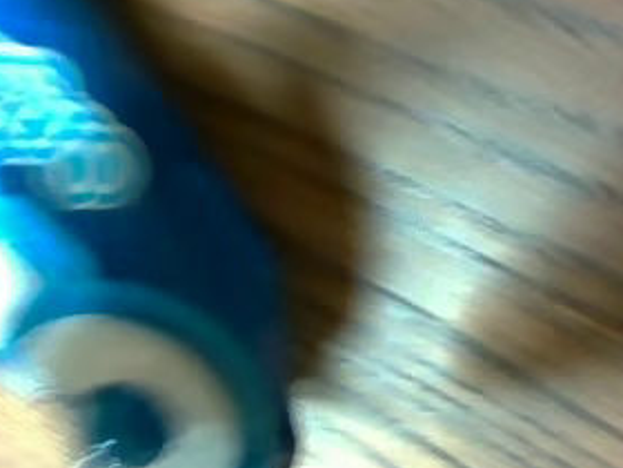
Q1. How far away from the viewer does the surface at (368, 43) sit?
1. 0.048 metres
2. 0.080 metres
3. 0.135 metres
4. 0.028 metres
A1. 2.

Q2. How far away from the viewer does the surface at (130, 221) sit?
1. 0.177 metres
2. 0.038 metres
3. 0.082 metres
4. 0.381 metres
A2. 3.

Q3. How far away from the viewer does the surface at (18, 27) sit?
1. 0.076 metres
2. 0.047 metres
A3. 1.

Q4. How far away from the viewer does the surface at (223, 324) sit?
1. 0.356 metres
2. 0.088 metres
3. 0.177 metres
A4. 2.

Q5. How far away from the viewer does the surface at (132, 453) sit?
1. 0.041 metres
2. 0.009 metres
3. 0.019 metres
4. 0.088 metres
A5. 4.

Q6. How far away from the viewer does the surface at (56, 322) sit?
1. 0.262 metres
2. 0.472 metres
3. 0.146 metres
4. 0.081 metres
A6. 4.

